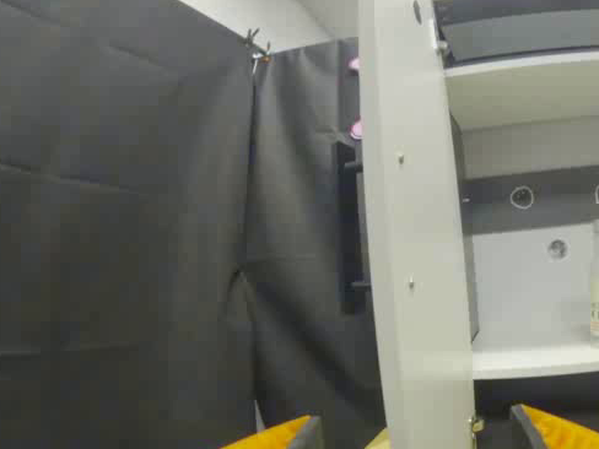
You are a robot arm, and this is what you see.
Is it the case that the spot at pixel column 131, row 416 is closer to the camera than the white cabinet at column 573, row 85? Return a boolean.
false

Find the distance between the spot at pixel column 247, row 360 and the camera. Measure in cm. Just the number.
108.6

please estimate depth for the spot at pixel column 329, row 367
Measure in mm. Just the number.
1045

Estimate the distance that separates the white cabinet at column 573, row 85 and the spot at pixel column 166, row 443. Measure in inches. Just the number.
48.2

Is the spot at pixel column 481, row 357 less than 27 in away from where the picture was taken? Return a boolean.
true

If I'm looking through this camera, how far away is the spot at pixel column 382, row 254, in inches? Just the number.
9.2

